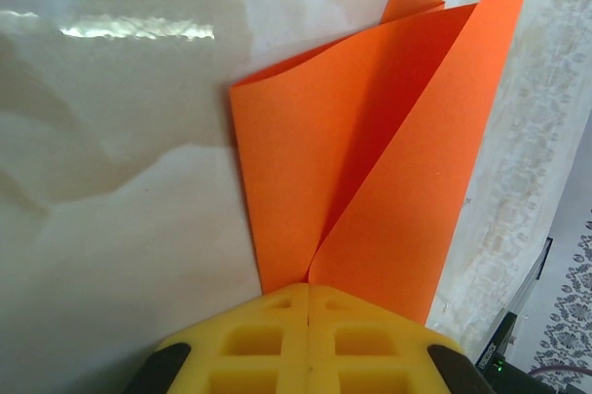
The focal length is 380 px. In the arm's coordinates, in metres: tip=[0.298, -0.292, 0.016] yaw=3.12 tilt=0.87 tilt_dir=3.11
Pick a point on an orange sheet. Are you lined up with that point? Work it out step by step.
Orange sheet: at (360, 130)
Where the gripper would land, going straight down: (300, 298)
Error right in the image ≈ 0.018 m
Error up in the image ≈ 0.039 m
Image right, in the arm's axes = (cos(yaw), sin(yaw)) = (cos(3.12), sin(3.12)) = (-1.000, 0.022)
Image up, in the arm's axes = (-sin(yaw), cos(yaw)) = (-0.022, -1.000)
Move = error right * image right + error up * image up = 0.018 * (-1.000, 0.022) + 0.039 * (-0.022, -1.000) = (-0.019, -0.039) m
Goal = tip + move = (0.298, -0.292) + (-0.019, -0.039) = (0.279, -0.331) m
Distance to move = sqrt((-0.019)^2 + (-0.039)^2) = 0.043 m
Lined up (within 0.02 m)? 0.043 >= 0.02, so no
